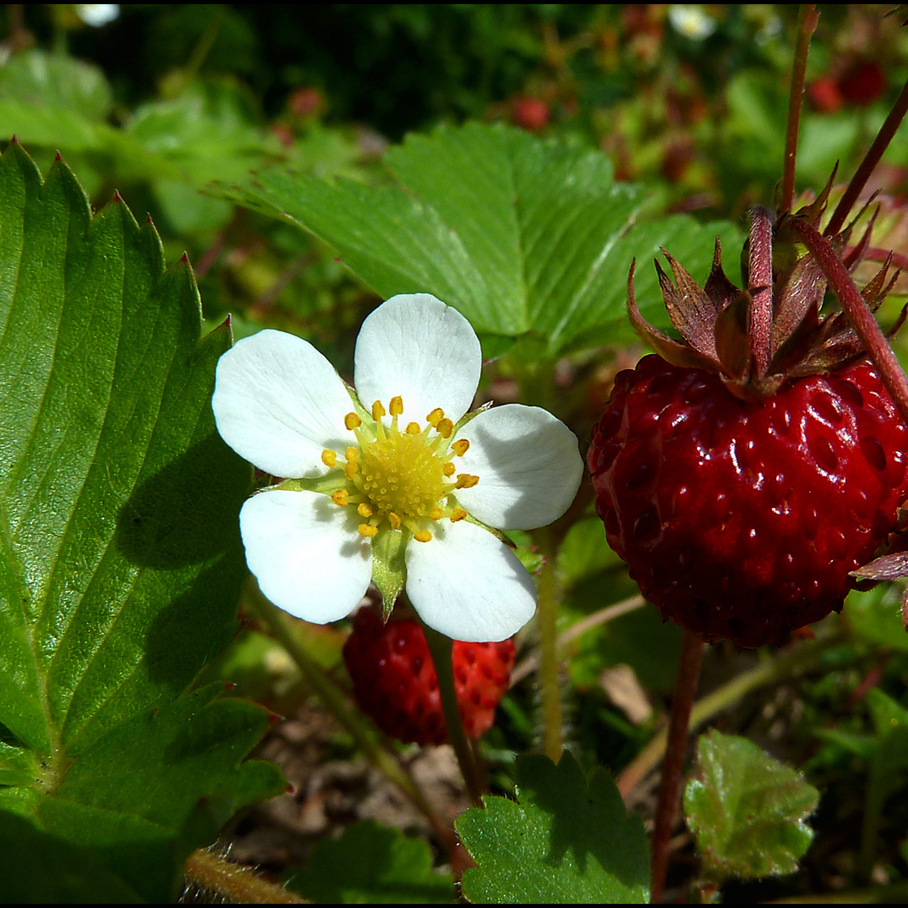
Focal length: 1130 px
### Does the white strawberry flower at pixel (x=393, y=472) have a width larger than 3cm? Format: JSON
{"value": false}

